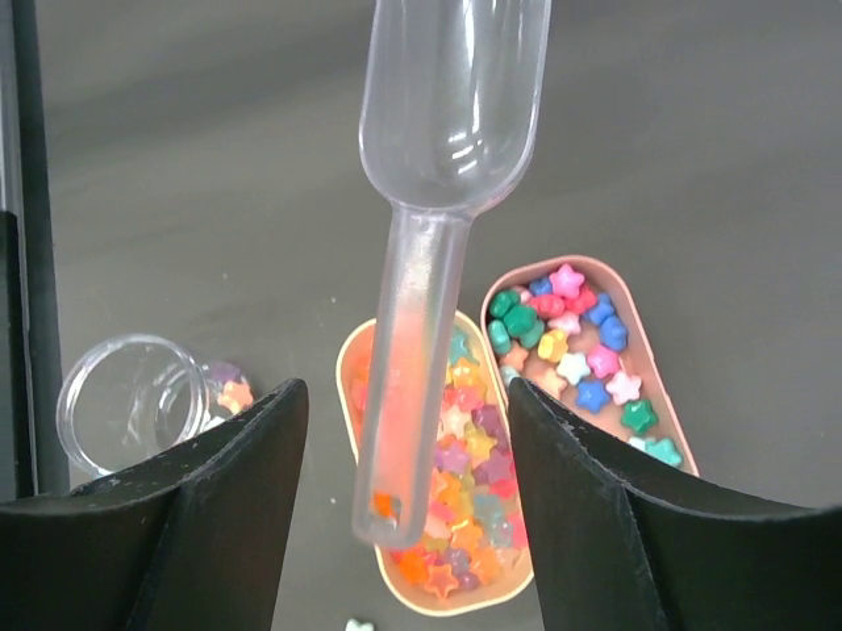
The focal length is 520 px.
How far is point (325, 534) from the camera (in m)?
0.362
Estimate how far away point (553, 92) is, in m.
0.431
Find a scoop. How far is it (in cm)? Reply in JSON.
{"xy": [454, 75], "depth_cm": 15.6}
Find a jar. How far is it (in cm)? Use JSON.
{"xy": [138, 395], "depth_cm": 39.7}
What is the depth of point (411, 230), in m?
0.152
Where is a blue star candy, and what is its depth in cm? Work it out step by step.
Location: (592, 397)
Edges: (576, 397), (609, 397)
Span in the image = 609 − 576 = 33 px
Real span ≈ 2.2 cm
Distance from the camera = focal length × real span ÷ span in the image = 520 × 2.2 ÷ 33 = 34.7 cm
